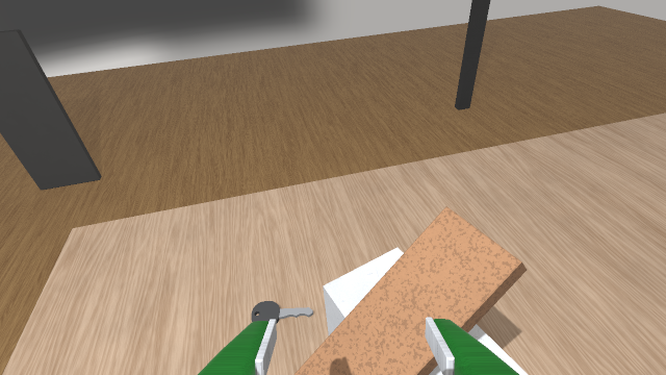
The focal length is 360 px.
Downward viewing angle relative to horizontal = 37°
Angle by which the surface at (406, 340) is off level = 37°
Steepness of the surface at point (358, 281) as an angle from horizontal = 0°
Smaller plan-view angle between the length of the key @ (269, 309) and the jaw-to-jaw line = 1°
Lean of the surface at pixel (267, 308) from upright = 90°
